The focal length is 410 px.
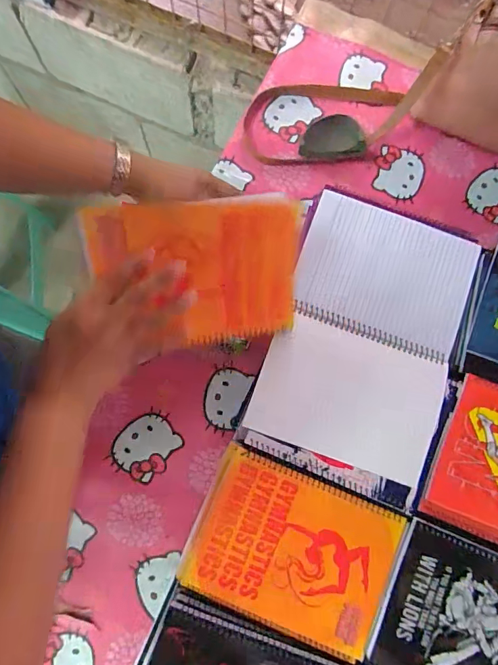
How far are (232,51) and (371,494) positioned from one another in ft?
2.758

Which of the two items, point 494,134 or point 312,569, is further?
point 494,134

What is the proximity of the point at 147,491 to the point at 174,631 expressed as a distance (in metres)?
0.154

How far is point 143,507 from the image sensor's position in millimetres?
518

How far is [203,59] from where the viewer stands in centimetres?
85.7

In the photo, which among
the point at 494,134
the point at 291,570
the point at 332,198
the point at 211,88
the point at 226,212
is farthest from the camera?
the point at 211,88

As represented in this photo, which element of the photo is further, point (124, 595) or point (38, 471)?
point (124, 595)

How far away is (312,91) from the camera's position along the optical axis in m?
0.607

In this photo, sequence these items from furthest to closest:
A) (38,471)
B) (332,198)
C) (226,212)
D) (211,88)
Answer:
1. (211,88)
2. (332,198)
3. (226,212)
4. (38,471)

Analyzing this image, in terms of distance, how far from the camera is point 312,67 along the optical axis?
61.9cm

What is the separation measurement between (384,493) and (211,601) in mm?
217

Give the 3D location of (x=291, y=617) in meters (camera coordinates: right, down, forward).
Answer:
(0.043, 0.293, 0.422)

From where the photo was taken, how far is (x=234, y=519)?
44.2 centimetres

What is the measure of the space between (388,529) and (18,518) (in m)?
0.356

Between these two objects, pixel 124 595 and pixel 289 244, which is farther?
pixel 124 595

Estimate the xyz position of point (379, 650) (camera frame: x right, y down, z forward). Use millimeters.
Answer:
(135, 329, 425)

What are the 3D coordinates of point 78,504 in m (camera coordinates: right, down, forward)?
(-0.212, 0.213, 0.510)

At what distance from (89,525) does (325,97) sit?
669 millimetres

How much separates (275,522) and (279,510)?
1.3cm

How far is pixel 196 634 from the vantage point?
42.0 centimetres

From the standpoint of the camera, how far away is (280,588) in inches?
16.88

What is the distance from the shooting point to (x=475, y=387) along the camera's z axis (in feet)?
1.525

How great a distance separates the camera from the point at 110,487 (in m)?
0.518
